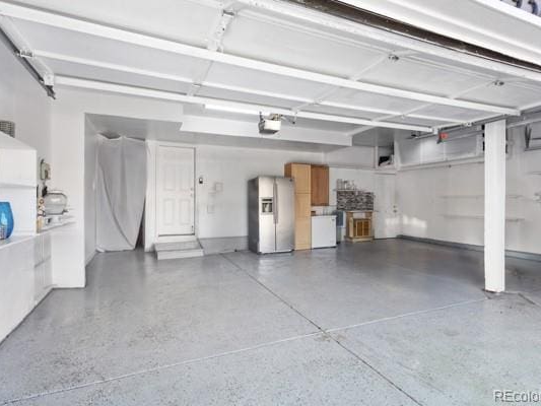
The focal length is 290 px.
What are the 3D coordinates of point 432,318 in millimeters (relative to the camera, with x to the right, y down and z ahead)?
(1675, 1189, 2986)

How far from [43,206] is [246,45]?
3.00m

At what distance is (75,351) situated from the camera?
2.31 m

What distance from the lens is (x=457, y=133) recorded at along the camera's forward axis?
4547mm

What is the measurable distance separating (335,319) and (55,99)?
4.49m

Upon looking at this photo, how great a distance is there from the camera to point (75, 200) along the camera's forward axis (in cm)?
401

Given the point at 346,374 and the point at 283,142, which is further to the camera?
the point at 283,142

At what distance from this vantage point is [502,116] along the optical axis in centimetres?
368

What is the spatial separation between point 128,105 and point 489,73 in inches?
173

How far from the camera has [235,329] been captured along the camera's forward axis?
273 cm

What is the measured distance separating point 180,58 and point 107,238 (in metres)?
5.16

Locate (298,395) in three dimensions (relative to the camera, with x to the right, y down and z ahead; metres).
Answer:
(0.18, 1.20, 1.80)

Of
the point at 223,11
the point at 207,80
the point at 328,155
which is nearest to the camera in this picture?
the point at 223,11

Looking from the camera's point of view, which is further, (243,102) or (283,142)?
(283,142)

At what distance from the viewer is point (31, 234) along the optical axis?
2928 millimetres

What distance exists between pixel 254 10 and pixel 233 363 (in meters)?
2.41

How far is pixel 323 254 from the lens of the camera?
651 cm

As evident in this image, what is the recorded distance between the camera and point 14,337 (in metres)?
2.53

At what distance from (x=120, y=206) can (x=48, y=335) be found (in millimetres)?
3888

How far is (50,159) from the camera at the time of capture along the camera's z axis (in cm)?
392

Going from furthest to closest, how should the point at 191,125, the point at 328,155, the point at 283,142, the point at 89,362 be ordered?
1. the point at 328,155
2. the point at 283,142
3. the point at 191,125
4. the point at 89,362

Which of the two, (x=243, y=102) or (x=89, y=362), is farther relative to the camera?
(x=243, y=102)

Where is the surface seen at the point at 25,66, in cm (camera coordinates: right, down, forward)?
(-225, -125, 264)
